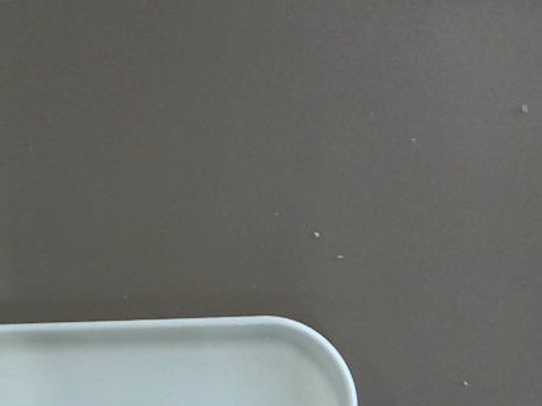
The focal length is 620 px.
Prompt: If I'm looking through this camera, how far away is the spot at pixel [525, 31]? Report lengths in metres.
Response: 0.255 metres

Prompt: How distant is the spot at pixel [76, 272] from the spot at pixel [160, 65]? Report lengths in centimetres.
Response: 9.5 centimetres

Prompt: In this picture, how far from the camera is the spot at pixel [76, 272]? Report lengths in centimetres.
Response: 25.9 centimetres

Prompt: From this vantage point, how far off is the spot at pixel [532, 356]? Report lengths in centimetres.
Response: 24.6 centimetres

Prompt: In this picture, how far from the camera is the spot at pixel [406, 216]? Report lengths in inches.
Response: 9.9 inches

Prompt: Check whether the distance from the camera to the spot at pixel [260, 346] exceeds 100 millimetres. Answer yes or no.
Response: Yes

